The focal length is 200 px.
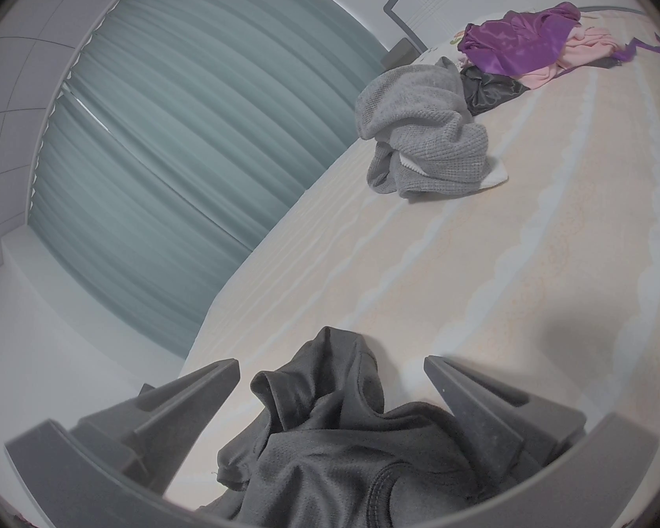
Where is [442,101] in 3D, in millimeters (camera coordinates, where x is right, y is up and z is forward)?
(117, 167, 157)

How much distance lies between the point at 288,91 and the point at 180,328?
221.5 cm

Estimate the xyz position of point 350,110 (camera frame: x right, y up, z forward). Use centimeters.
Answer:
(13.7, 99.2, 111.5)

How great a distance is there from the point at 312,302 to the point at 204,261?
1.516 meters

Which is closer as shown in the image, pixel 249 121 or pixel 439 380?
pixel 439 380

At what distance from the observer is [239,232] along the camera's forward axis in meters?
1.351

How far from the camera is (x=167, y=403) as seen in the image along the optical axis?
45mm

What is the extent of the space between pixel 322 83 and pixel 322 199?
1.051 metres

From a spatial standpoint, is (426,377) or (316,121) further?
(316,121)

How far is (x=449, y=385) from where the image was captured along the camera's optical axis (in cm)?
7.0

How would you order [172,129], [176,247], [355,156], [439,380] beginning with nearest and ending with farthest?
[439,380], [355,156], [172,129], [176,247]

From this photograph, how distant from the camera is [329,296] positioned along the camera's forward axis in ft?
0.700

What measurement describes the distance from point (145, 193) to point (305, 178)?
1172 millimetres

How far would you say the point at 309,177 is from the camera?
4.179 ft

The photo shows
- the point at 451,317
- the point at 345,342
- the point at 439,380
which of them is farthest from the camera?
the point at 345,342

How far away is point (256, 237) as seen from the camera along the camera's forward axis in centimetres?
138.8

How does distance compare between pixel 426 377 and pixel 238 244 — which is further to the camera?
pixel 238 244

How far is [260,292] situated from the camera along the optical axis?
43.1 cm

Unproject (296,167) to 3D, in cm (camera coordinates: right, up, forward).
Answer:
(-21.4, 62.4, 123.2)

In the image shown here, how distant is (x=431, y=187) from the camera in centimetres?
16.0

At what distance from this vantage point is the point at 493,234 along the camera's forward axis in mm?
110

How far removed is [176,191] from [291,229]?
3.734ft

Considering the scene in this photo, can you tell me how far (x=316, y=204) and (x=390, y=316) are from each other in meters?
0.482
